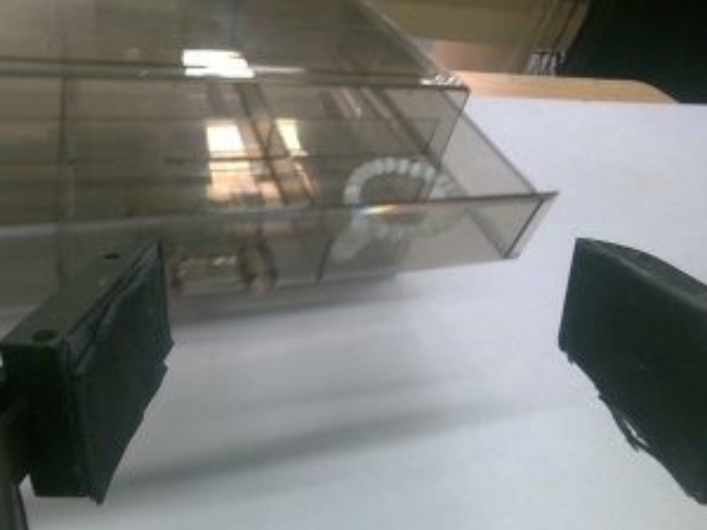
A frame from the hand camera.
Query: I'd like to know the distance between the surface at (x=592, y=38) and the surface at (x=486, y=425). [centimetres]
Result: distance from the surface at (x=592, y=38) to the surface at (x=486, y=425) is roughly 142.9 cm
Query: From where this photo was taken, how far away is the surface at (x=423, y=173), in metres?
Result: The depth of the surface at (x=423, y=173) is 0.216 m.
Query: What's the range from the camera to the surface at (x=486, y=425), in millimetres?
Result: The surface at (x=486, y=425) sits 220 mm from the camera.
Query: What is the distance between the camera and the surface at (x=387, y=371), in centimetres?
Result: The distance between the lens and the surface at (x=387, y=371) is 22.8 cm.
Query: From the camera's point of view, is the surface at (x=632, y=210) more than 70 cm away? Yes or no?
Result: no
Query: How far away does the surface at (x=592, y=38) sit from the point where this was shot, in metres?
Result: From where the picture was taken, the surface at (x=592, y=38) is about 1.362 m away.
